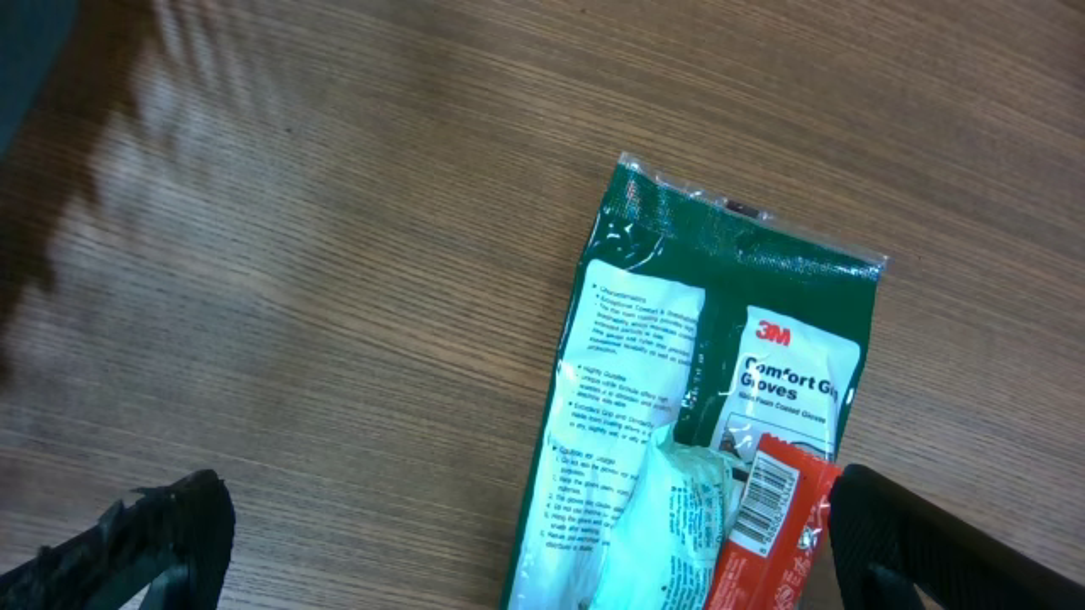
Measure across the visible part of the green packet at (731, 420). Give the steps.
Real size ≈ 12.7 cm
Opposite edges: (552, 377), (838, 446)
Apparent size = sqrt((838 - 552)^2 + (446 - 377)^2) = 294 px
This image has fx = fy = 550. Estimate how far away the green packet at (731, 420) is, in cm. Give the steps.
Depth = focal length * real size / apparent size = 550 * 12.7 / 294 = 23.8 cm
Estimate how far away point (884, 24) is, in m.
0.278
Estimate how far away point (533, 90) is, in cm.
24.6
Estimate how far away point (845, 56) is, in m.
0.273
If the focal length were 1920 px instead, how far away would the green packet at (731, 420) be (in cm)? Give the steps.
Depth = focal length * real size / apparent size = 1920 * 12.7 / 294 = 82.9 cm
